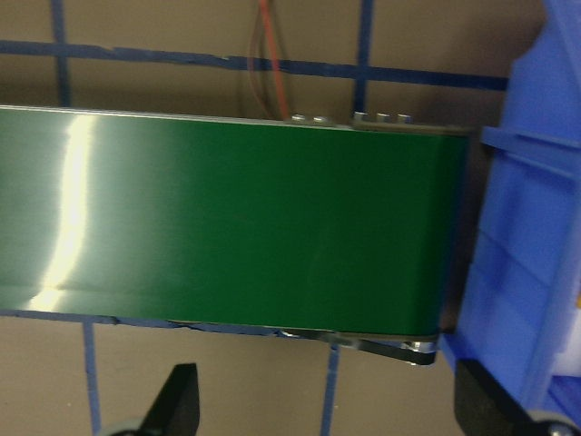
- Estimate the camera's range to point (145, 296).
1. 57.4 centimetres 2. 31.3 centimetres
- 2.
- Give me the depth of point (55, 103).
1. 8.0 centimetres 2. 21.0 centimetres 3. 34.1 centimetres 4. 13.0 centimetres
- 3.
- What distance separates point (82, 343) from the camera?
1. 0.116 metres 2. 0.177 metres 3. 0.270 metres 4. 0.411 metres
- 4.
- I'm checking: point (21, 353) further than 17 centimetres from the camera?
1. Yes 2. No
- 1.
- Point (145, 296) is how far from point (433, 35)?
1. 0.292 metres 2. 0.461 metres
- 1.
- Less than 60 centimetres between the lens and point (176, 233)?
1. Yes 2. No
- 1.
